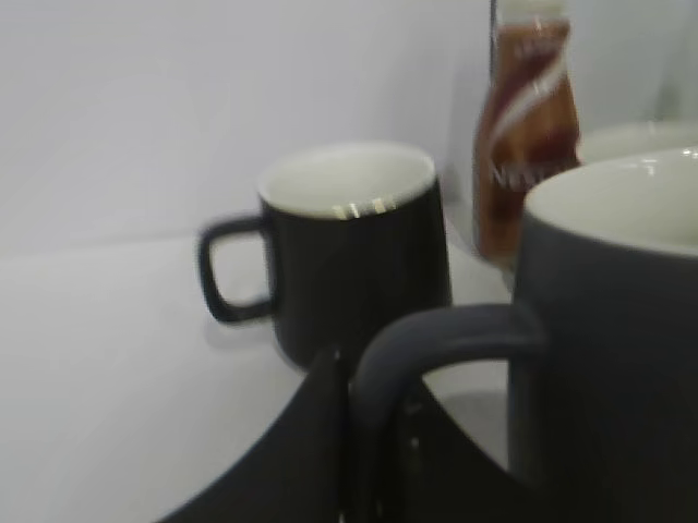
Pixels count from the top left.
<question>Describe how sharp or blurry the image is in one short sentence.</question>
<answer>The image is soft and blurry overall, with little fine detail.</answer>
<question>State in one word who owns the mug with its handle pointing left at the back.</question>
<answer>Unknown</answer>
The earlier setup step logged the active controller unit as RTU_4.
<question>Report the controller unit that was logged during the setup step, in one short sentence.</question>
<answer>The logged controller unit was RTU_4.</answer>
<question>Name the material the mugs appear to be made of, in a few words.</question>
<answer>Glazed ceramic, it seems</answer>
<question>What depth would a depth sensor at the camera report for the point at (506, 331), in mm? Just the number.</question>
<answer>86</answer>
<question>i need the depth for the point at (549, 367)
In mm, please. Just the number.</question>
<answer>86</answer>
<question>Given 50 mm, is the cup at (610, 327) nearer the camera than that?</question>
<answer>no</answer>
